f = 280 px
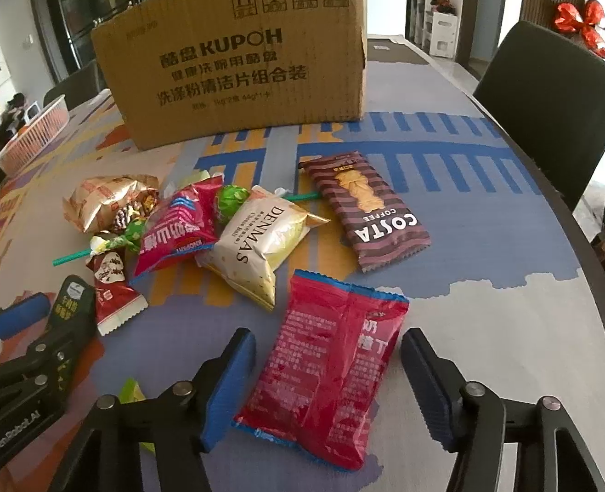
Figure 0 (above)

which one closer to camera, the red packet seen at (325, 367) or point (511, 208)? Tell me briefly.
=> The red packet seen at (325, 367), I think.
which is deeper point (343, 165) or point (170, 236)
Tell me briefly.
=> Looks like point (343, 165).
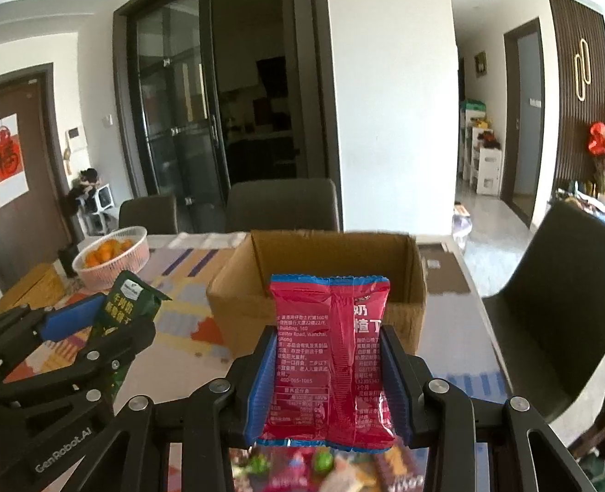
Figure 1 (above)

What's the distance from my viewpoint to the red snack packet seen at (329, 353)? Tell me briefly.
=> 10.3 cm, roughly.
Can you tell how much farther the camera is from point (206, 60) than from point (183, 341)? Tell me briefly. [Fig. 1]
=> Close to 93.6 cm.
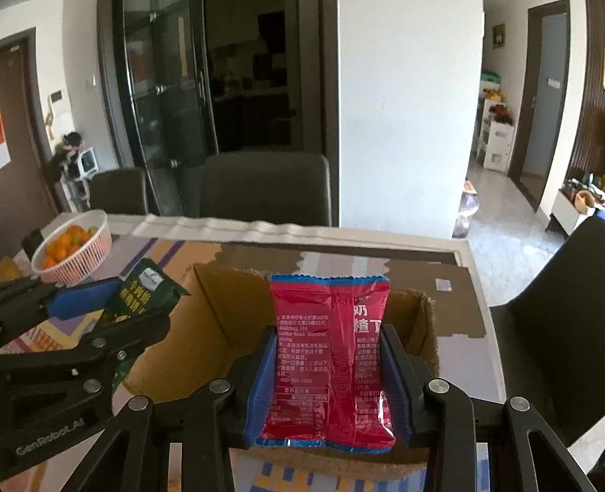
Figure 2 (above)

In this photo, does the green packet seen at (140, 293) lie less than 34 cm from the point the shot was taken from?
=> Yep
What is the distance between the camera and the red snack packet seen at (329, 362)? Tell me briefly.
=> Close to 10.1 cm.
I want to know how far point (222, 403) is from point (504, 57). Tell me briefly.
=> Looks like 410.9 cm.
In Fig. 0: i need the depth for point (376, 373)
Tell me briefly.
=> 9.9 cm.
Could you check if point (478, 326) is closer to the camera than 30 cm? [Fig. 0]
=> Yep
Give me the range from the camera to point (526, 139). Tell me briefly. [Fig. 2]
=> Approximately 227.9 cm.
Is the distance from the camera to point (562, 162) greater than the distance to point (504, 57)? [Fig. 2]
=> Nope
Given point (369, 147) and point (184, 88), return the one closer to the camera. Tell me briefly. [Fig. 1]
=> Point (369, 147), by the look of it.
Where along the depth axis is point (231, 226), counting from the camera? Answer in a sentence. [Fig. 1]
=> It's about 90.3 cm away.
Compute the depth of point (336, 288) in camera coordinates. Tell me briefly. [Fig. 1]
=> Roughly 11.8 cm from the viewpoint.
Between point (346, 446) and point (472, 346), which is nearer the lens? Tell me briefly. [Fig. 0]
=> Looks like point (346, 446).
